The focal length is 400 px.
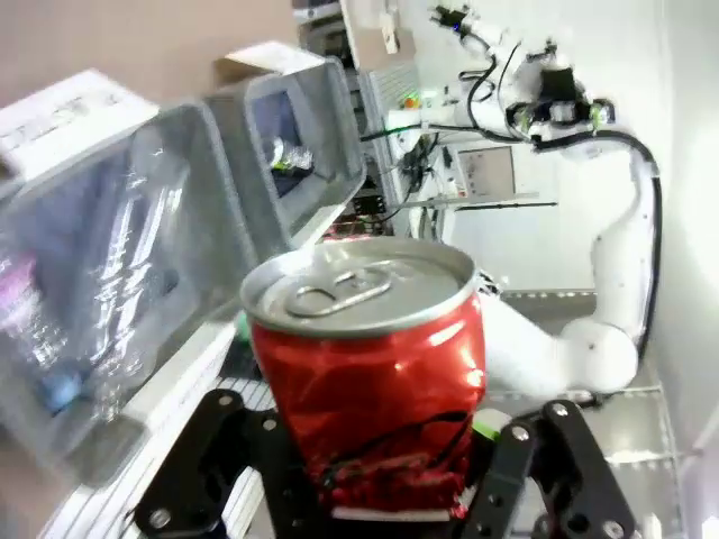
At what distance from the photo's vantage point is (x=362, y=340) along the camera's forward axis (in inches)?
3.38

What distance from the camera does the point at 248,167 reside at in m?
0.45

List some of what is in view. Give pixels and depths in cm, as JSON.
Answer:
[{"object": "can", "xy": [365, 376], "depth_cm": 8.8}]

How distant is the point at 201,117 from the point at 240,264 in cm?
16.7

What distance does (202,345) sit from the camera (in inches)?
14.80

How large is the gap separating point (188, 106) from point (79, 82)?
0.360 feet

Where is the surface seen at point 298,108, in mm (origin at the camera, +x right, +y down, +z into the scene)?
(-128, -336, 689)

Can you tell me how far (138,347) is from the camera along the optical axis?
36.9 centimetres

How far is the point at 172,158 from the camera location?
381 mm

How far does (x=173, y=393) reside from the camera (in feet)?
1.05

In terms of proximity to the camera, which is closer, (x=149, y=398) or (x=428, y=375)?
(x=428, y=375)

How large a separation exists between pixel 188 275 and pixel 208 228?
0.06 m

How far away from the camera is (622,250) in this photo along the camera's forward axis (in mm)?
568

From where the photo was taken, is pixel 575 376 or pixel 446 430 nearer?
pixel 446 430

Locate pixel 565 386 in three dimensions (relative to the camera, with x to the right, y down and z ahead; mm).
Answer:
(324, 157, 599)

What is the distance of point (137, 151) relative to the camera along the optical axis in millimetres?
356

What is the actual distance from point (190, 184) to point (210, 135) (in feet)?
0.22

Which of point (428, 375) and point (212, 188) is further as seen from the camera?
point (212, 188)
